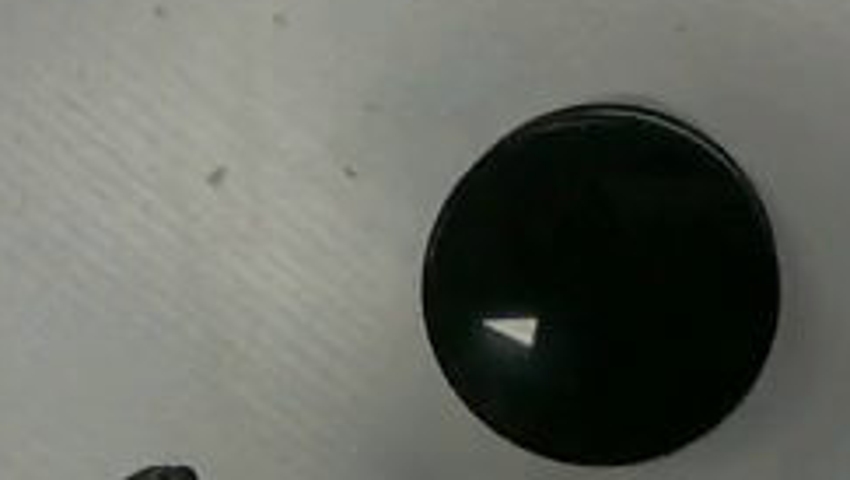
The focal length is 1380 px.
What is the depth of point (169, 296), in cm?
20.5
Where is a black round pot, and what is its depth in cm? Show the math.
Pixel: (603, 289)
Endpoints: (421, 283), (778, 283)
Apparent size = 778 - 421 = 357 px
Actual size ≈ 4.5 cm
Distance from the camera = focal length · actual size / apparent size = 1380 · 4.5 / 357 = 17.4 cm
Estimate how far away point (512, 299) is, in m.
0.174
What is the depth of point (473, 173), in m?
0.175
